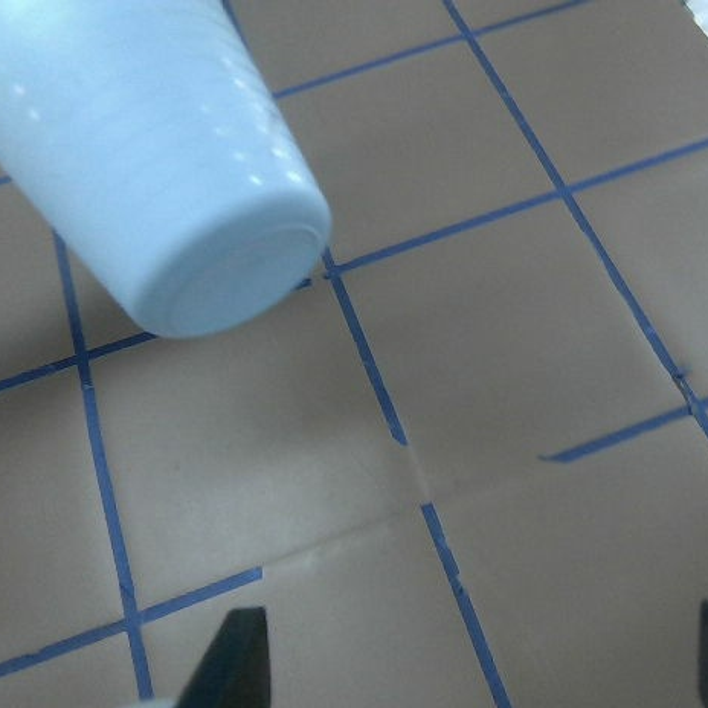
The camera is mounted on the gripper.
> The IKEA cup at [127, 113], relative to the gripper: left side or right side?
Left
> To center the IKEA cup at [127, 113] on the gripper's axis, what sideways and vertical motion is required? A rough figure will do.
9 cm to the left, 12 cm up
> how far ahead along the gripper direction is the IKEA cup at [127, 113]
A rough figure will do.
About 3 cm
